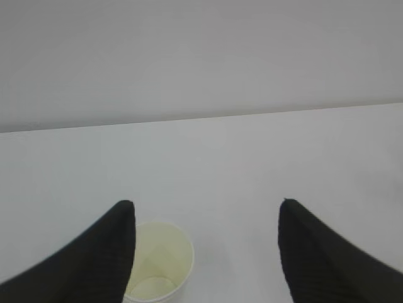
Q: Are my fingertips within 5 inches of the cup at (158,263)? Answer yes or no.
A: No
